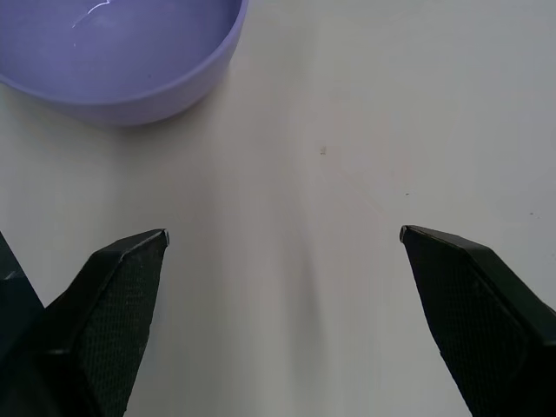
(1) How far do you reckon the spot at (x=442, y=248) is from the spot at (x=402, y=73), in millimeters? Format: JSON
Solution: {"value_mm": 184}
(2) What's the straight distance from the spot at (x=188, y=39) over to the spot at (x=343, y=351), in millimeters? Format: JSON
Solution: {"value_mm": 204}
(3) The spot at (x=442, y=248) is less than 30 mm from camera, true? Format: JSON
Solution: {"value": false}
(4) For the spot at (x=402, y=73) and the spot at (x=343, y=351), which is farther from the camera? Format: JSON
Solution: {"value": "spot at (x=402, y=73)"}
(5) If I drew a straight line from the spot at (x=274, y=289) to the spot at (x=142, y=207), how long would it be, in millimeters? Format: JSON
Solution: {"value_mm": 87}
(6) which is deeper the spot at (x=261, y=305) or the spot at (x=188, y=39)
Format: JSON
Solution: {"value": "spot at (x=188, y=39)"}
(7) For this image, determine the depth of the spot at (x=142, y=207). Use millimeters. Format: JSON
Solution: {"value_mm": 193}
